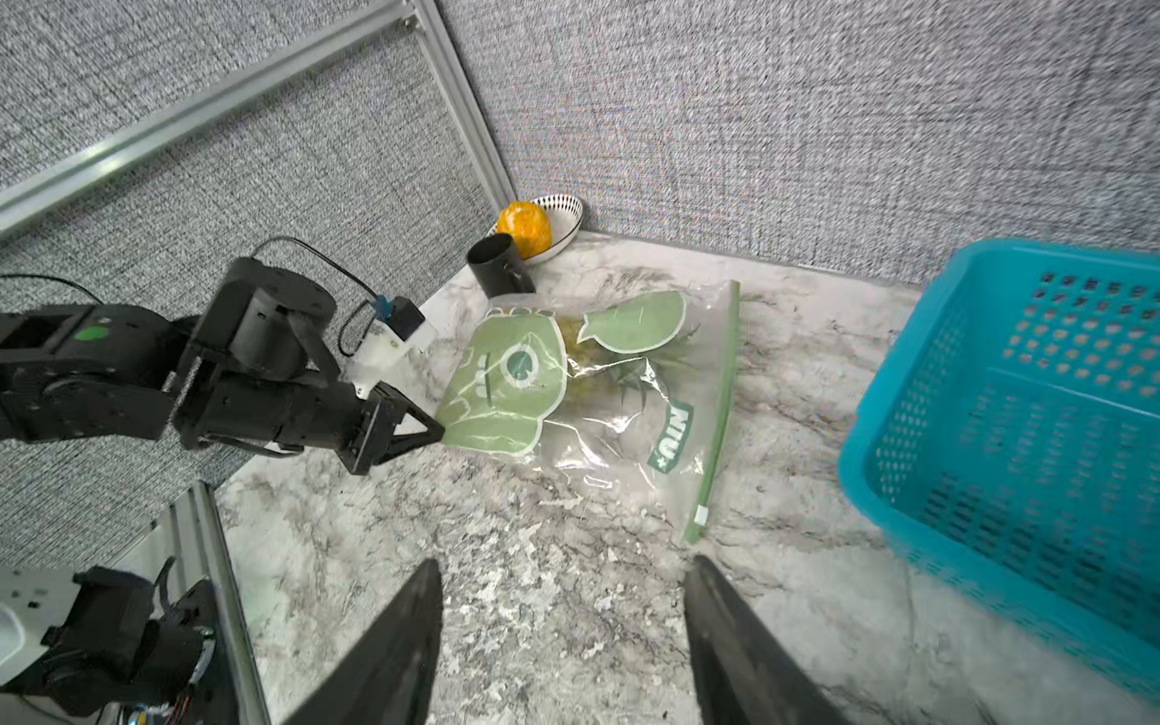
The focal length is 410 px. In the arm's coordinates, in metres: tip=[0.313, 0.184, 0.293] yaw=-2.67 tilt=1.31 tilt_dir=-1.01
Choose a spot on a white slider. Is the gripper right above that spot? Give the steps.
White slider: pixel (701, 515)
Spot straight below the gripper: below the picture
Error right in the picture ≈ 0.036 m
Error up in the picture ≈ 0.142 m
Picture right, in the arm's axes = (cos(yaw), sin(yaw)) = (cos(-2.67), sin(-2.67)) = (-0.891, -0.454)
Picture up, in the arm's axes = (-sin(yaw), cos(yaw)) = (0.454, -0.891)
Move = error right * picture right + error up * picture up = 0.036 * (-0.891, -0.454) + 0.142 * (0.454, -0.891) = (0.032, -0.143) m
New position = tip + move = (0.313, 0.184) + (0.032, -0.143) = (0.345, 0.041) m
Distance to move = sqrt(0.032^2 + (-0.143)^2) = 0.147 m
Lined up (within 0.02 m)? 0.147 >= 0.02, so no
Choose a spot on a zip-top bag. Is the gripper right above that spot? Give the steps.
Zip-top bag: pixel (627, 432)
Spot straight below the gripper: below the picture
Error right in the picture ≈ -0.017 m
Error up in the picture ≈ 0.215 m
Picture right, in the arm's axes = (cos(yaw), sin(yaw)) = (cos(-2.67), sin(-2.67)) = (-0.891, -0.454)
Picture up, in the arm's axes = (-sin(yaw), cos(yaw)) = (0.454, -0.891)
Move = error right * picture right + error up * picture up = -0.017 * (-0.891, -0.454) + 0.215 * (0.454, -0.891) = (0.113, -0.184) m
New position = tip + move = (0.313, 0.184) + (0.113, -0.184) = (0.426, 0.000) m
Distance to move = sqrt(0.113^2 + (-0.184)^2) = 0.216 m
Lined up (within 0.02 m)? 0.216 >= 0.02, so no
